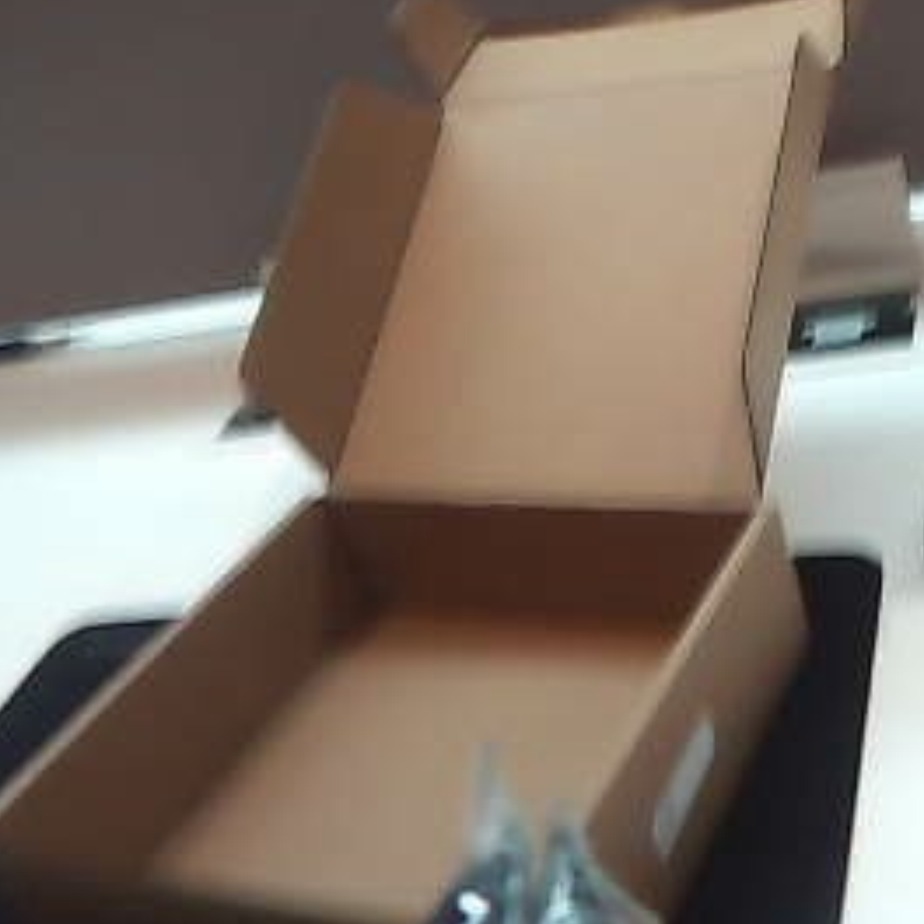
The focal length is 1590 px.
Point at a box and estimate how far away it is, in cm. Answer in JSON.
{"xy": [166, 796], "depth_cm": 55.5}
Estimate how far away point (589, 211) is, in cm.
61.3
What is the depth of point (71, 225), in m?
0.94
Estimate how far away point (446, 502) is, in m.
0.59
